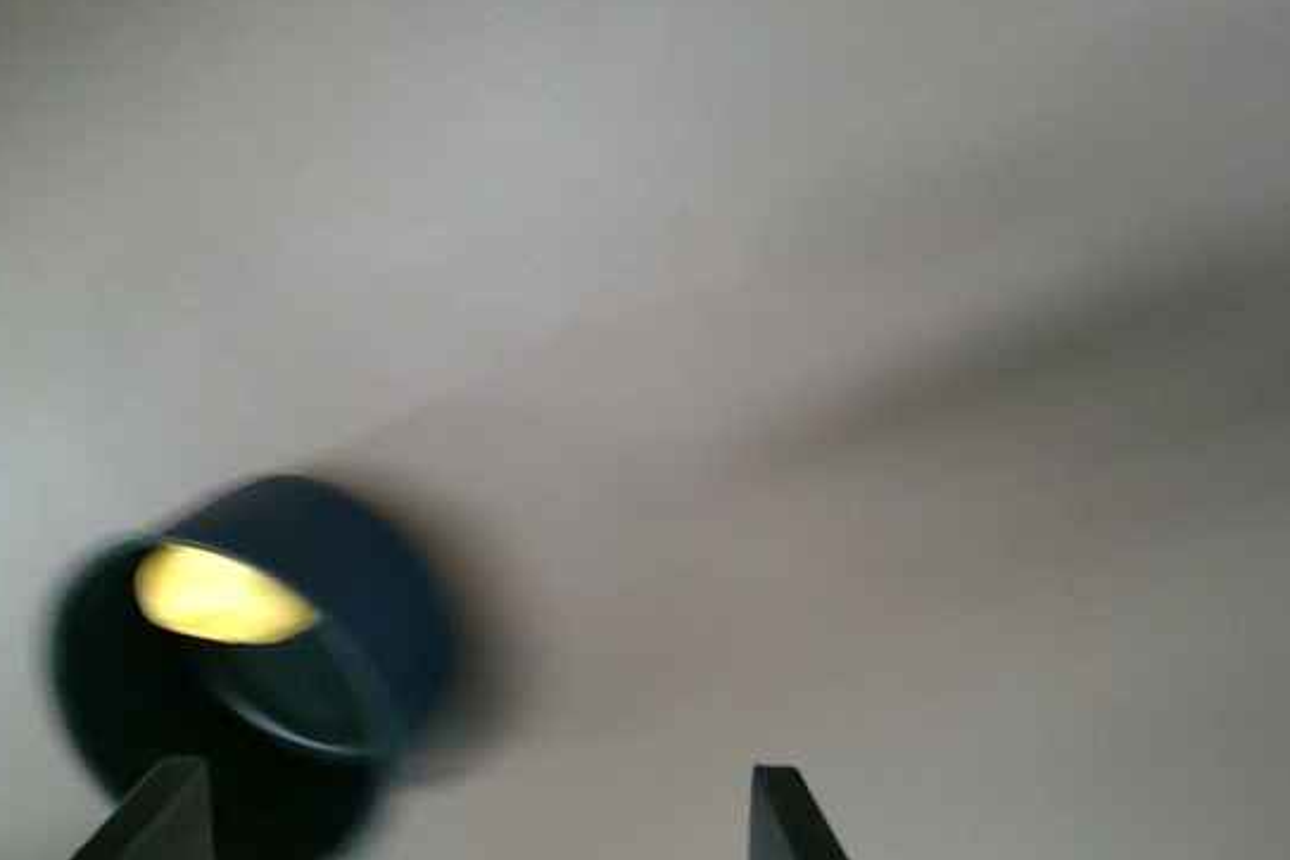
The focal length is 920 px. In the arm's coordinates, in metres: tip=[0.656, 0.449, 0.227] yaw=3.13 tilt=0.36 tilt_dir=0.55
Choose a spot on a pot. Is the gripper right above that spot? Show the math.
Pot: at (378, 614)
Spot straight below the gripper: (686, 439)
Gap right in the picture ≈ -0.116 m
Gap up in the picture ≈ -0.072 m
Picture right, in the arm's axes = (cos(yaw), sin(yaw)) = (cos(3.13), sin(3.13)) = (-1.000, 0.012)
Picture up, in the arm's axes = (-sin(yaw), cos(yaw)) = (-0.012, -1.000)
Move = gap right * picture right + gap up * picture up = -0.116 * (-1.000, 0.012) + (-0.072) * (-0.012, -1.000) = (0.117, 0.071) m
New position = tip + move = (0.656, 0.449) + (0.117, 0.071) = (0.773, 0.520) m
Length of the move = sqrt(0.117^2 + 0.071^2) = 0.137 m
Lined up (within 0.02 m)? 0.137 >= 0.02, so no
